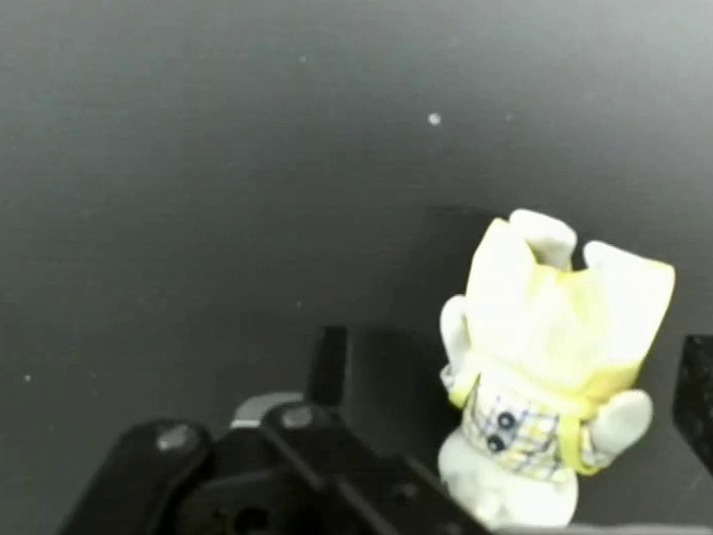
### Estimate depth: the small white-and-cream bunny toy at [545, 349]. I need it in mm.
149 mm

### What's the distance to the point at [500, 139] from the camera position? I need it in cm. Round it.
16 cm

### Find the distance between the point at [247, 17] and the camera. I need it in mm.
154 mm

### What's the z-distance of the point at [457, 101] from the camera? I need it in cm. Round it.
16 cm

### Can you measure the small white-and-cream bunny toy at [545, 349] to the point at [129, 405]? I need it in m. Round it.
0.10 m

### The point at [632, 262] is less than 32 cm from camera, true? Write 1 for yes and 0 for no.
1

